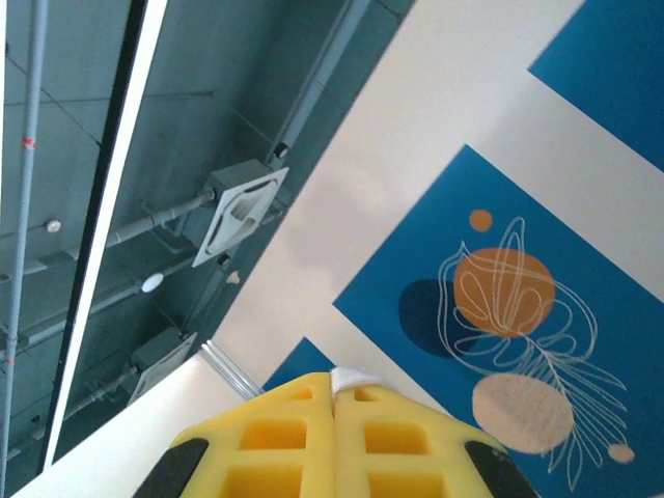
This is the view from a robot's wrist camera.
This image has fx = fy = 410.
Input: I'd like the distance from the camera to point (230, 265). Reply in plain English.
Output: The distance between the lens and point (230, 265) is 4.501 meters.
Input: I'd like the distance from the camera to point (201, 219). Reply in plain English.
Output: The distance between the lens and point (201, 219) is 3.511 meters.
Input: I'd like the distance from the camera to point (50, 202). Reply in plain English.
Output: The distance between the lens and point (50, 202) is 2.754 meters.
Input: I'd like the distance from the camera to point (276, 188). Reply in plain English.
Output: The distance between the lens and point (276, 188) is 3.774 meters.
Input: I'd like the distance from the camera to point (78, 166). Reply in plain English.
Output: The distance between the lens and point (78, 166) is 2.743 meters.
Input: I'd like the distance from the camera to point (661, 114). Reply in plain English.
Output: The distance between the lens and point (661, 114) is 0.494 meters.
